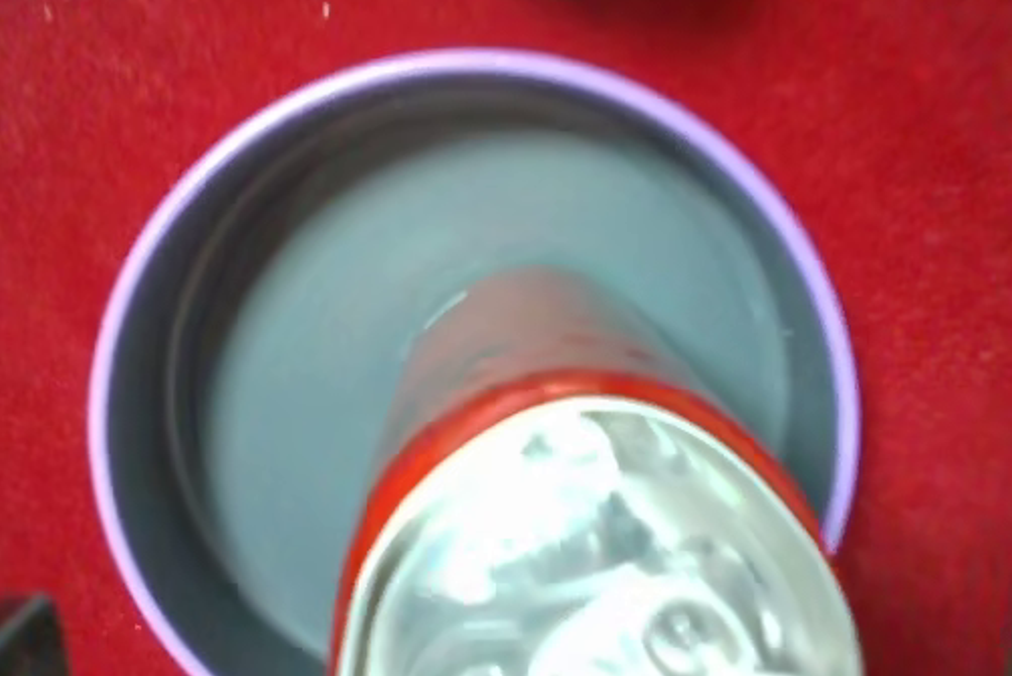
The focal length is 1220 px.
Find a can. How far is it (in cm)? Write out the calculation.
Pixel: (597, 638)
Edges: (349, 553), (825, 553)
Apparent span = 825 − 349 = 476 px
Actual span ≈ 4.7 cm
Depth = focal length × actual span / apparent span = 1220 × 4.7 / 476 = 12.0 cm
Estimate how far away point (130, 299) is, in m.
0.228
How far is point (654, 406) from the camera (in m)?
0.116
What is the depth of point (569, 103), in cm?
24.5
